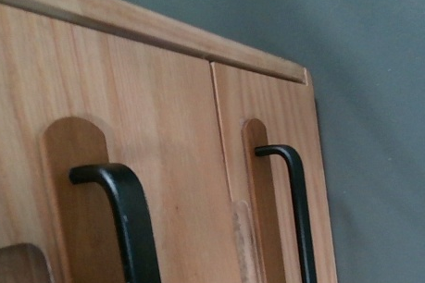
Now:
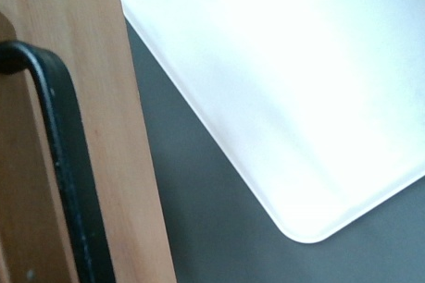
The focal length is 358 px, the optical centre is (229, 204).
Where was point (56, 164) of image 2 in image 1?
moved
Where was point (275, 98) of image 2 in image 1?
out of view
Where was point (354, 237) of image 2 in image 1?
out of view
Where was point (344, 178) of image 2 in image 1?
out of view
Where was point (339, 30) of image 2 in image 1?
out of view
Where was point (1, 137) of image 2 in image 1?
moved
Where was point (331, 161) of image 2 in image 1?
out of view
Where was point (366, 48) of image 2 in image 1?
out of view
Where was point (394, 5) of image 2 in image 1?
out of view
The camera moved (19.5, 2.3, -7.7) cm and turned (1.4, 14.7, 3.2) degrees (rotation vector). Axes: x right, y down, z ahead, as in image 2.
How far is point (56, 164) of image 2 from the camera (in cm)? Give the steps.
In image 1: it moved, so can't triangulate
Depth by eye ~ 12.2 cm
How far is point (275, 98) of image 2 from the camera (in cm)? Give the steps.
In image 1: out of view, so can't triangulate
Depth by eye ~ 36.1 cm
